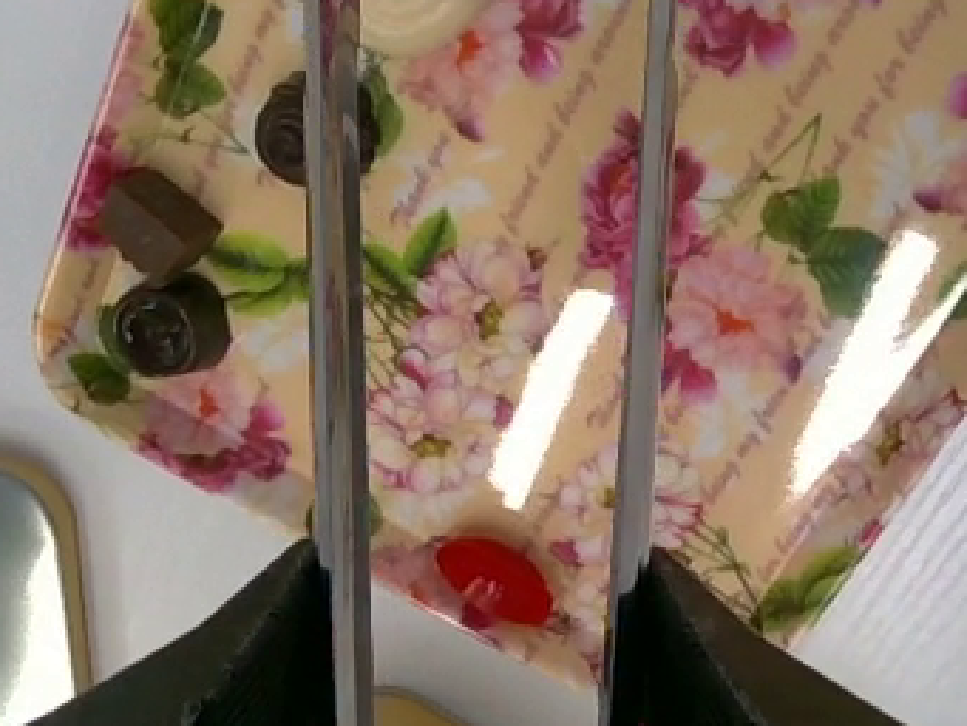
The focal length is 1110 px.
1. To pass between the brown square and the red sweet without going around either, which side of the brown square should the fingers skim past, right or left?
right
2. If I put my fingers on the left side of the brown square, from the camera's view, are they between the brown square and the red sweet?
no
3. In a coordinate system for this image where y increases upward, would the brown square get a lower y value than the red sweet?
no
